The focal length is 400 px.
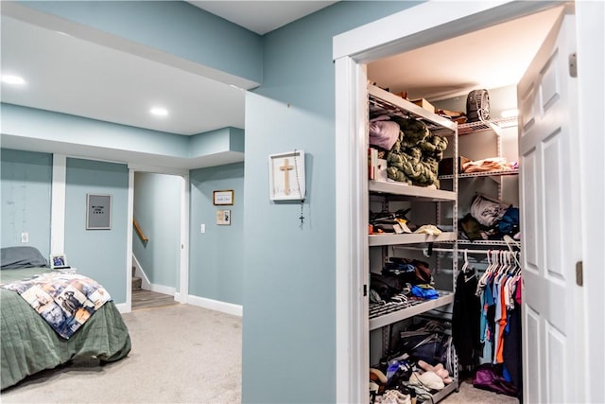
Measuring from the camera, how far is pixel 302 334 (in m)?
2.05

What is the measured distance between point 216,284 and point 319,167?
4045mm

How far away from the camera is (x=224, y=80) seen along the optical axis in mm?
2256

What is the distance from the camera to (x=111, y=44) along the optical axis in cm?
181

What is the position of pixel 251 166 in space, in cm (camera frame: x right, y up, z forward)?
(-29, 20, 232)

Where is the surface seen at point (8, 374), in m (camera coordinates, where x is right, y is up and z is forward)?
(-2.09, -1.22, 2.87)

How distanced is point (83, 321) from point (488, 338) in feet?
10.2

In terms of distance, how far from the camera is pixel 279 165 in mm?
2150

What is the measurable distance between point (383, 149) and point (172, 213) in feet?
16.4

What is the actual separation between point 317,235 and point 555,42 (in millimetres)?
1270

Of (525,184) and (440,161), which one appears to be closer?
(525,184)

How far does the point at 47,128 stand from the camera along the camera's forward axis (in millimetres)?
4062

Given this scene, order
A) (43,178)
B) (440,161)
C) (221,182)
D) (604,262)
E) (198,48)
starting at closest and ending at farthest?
(604,262)
(198,48)
(440,161)
(43,178)
(221,182)

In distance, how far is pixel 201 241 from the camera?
5926mm

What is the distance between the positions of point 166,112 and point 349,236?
2973mm

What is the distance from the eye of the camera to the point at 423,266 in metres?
3.11

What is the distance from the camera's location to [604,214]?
1.18 metres

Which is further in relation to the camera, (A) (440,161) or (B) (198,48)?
(A) (440,161)

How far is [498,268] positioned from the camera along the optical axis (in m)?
2.98

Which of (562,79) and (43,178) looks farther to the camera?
(43,178)

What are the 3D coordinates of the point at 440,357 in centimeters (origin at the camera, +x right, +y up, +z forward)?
(102, -115, 298)

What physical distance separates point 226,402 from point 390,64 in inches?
101

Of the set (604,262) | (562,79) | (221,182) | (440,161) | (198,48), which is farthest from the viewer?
(221,182)
